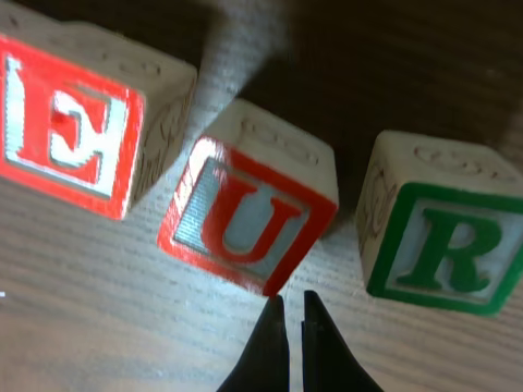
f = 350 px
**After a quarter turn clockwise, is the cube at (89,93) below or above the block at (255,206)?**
Above

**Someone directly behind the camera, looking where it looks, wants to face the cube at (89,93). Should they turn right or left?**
Left

